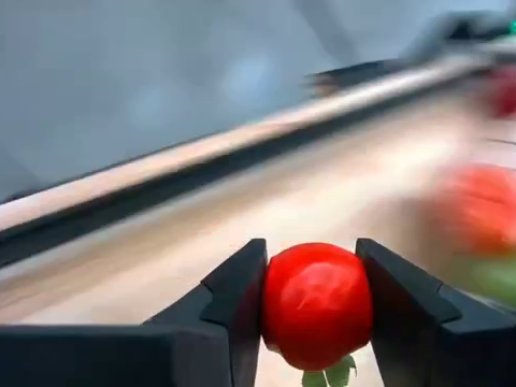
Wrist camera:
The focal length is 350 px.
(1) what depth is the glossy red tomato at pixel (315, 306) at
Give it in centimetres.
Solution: about 8.1 cm
